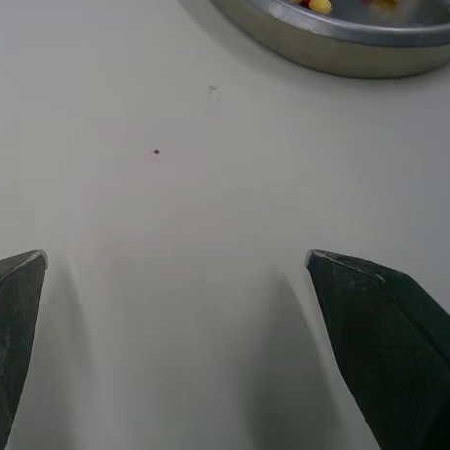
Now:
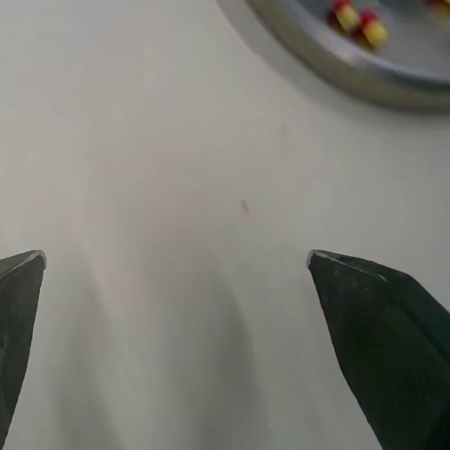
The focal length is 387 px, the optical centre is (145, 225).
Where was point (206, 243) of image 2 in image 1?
[106, 160]
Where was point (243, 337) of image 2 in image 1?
[128, 254]
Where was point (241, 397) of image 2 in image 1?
[112, 317]
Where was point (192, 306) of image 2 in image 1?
[76, 220]
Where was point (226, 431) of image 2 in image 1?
[88, 352]
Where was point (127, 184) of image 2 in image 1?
[33, 104]
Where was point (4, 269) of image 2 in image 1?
on the gripper
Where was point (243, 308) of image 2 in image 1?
[134, 225]
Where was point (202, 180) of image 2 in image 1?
[113, 103]
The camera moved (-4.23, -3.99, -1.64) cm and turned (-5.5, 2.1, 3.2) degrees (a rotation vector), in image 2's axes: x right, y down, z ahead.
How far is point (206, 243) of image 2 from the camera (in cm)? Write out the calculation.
Same point in image 1: (106, 160)
Lens distortion: small
With the camera's turn undone = (106, 160) rotated by (5.5, -2.1, -3.2) degrees = (86, 123)
Parallax in x = 86 − 206 = -120 px
Pixels from centre = 86 − 145 = -59 px
Depth = (focal length × move right − pixels from centre × move ahead) ÷ parallax = (387 × (-4.23) − (-59) × (-1.64)) ÷ (-120) = (-1637.01 − 96.76) ÷ (-120) = -1733.77 ÷ (-120) = 14.4 cm
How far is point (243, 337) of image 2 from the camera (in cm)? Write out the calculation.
Same point in image 1: (128, 254)
Lens distortion: small
With the camera's turn undone = (128, 254) rotated by (5.5, -2.1, -3.2) degrees = (114, 218)
Parallax in x = 114 − 243 = -129 px
Pixels from centre = 114 − 145 = -31 px
Depth = (focal length × move right − pixels from centre × move ahead) ÷ parallax = (387 × (-4.23) − (-31) × (-1.64)) ÷ (-129) = (-1637.01 − 50.84) ÷ (-129) = -1687.85 ÷ (-129) = 13.1 cm
